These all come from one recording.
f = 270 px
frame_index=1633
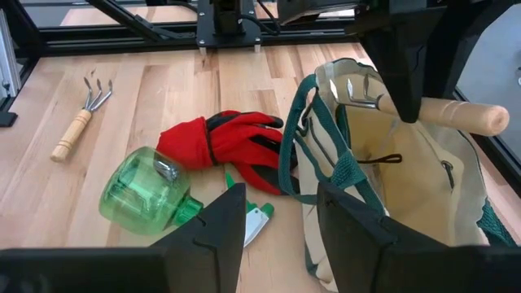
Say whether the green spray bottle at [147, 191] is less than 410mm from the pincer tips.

yes

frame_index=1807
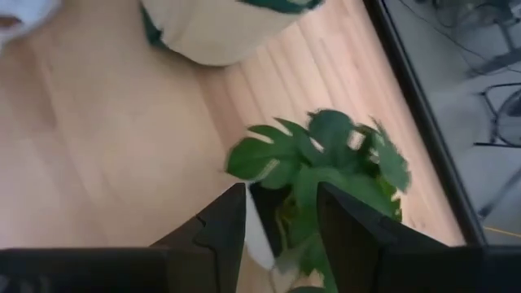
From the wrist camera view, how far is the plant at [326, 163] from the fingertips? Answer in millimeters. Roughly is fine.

41mm away.

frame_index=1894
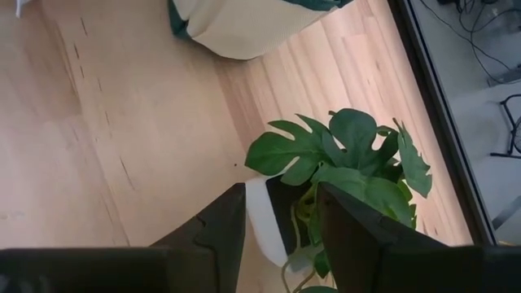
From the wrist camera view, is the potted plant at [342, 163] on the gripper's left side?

no

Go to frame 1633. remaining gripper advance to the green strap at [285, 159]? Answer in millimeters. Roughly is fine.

152mm along the approach axis.

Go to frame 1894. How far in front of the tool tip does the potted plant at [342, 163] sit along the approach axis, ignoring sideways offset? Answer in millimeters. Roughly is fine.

Something like 32mm.

